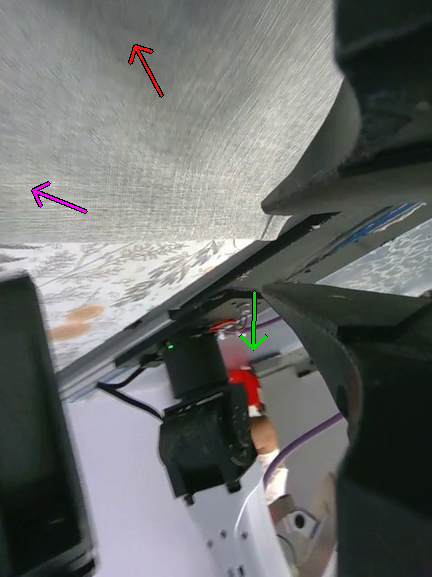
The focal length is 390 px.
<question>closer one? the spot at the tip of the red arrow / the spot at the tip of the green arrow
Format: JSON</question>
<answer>{"answer": "spot at the tip of the red arrow"}</answer>
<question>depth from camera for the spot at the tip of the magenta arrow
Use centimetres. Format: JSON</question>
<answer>{"answer_cm": 16.1}</answer>
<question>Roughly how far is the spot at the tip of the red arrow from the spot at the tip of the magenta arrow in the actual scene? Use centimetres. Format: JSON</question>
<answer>{"answer_cm": 7.8}</answer>
